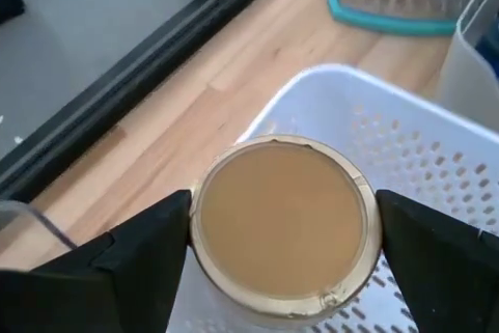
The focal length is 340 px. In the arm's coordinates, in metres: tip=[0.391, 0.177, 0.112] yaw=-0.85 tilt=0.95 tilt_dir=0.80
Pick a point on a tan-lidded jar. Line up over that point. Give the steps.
Tan-lidded jar: pixel (285, 224)
Going straight down, the gripper lands at: (285, 207)
Gap right in the image: about 0.000 m
Gap up in the image: about -0.009 m
Image right, in the arm's axes = (cos(yaw), sin(yaw)) = (cos(-0.85), sin(-0.85)) = (0.660, -0.751)
Image up, in the arm's axes = (-sin(yaw), cos(yaw)) = (0.751, 0.660)
Move = gap right * image right + gap up * image up = 0.000 * (0.660, -0.751) + (-0.009) * (0.751, 0.660) = (-0.007, -0.006) m
Target = tip + move = (0.391, 0.177) + (-0.007, -0.006) = (0.384, 0.171) m
Length of the move = sqrt((-0.007)^2 + (-0.006)^2) = 0.009 m
Lined up already (within 0.02 m)? 0.009 < 0.02, so yes
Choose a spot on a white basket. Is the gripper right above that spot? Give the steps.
White basket: pixel (425, 155)
Going straight down, the gripper lands at: (285, 207)
Gap right in the image: about 0.073 m
Gap up in the image: about 0.050 m
Image right, in the arm's axes = (cos(yaw), sin(yaw)) = (cos(-0.85), sin(-0.85)) = (0.660, -0.751)
Image up, in the arm's axes = (-sin(yaw), cos(yaw)) = (0.751, 0.660)
Move = gap right * image right + gap up * image up = 0.073 * (0.660, -0.751) + 0.050 * (0.751, 0.660) = (0.086, -0.022) m
Target = tip + move = (0.391, 0.177) + (0.086, -0.022) = (0.477, 0.155) m
Length of the move = sqrt(0.086^2 + (-0.022)^2) = 0.089 m
Lined up (within 0.02 m)? 0.089 >= 0.02, so no
